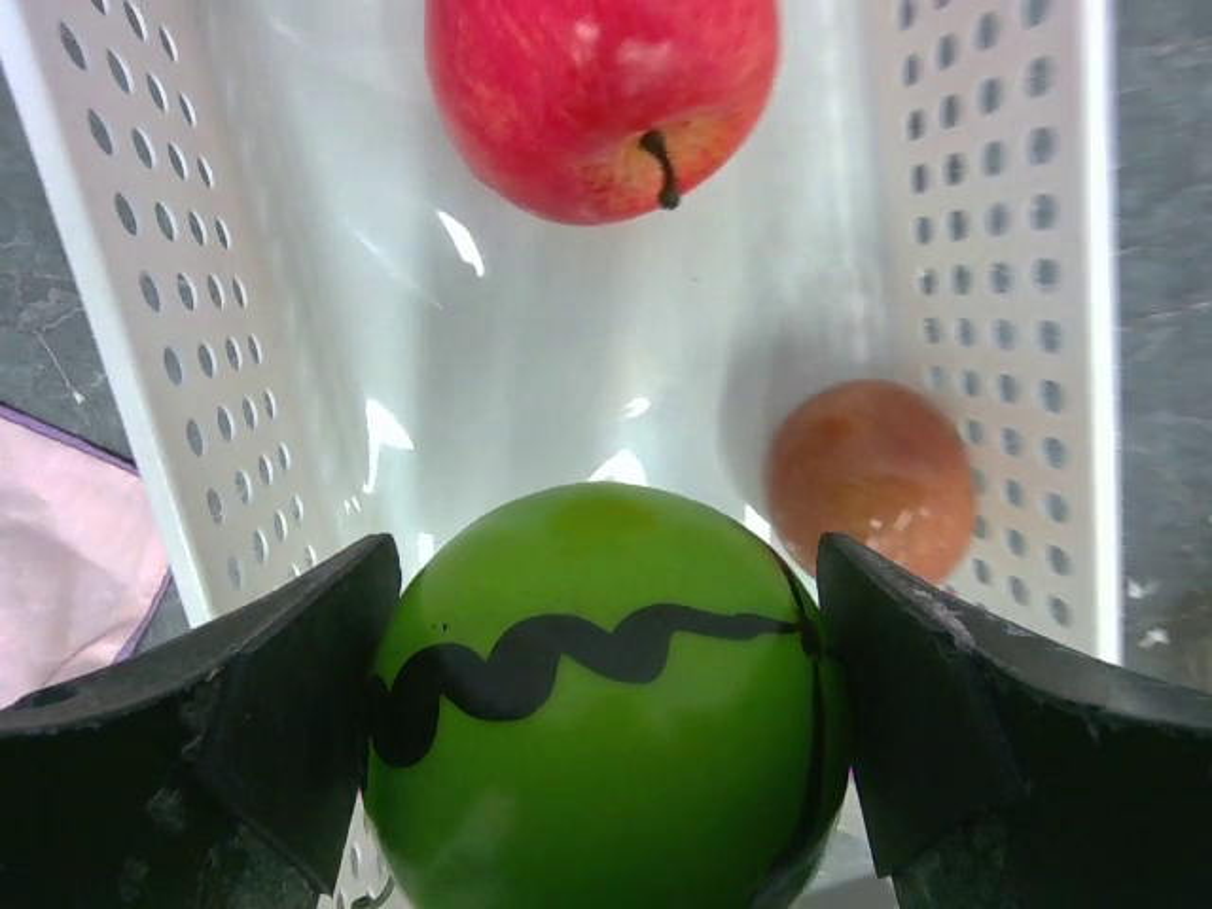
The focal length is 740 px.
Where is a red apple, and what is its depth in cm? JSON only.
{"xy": [603, 95], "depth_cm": 14.6}
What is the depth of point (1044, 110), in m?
0.167
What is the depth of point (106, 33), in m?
0.148
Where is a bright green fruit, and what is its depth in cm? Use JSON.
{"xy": [606, 737], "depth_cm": 9.2}
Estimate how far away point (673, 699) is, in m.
0.094
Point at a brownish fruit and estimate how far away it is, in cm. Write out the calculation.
Position in the image: (872, 476)
Endpoints: (766, 472), (975, 485)
Apparent size = √((975 − 766)² + (485 − 472)²) = 209 px
True size ≈ 5.7 cm
Depth = focal length × true size / apparent size = 740 × 5.7 / 209 = 20.2 cm
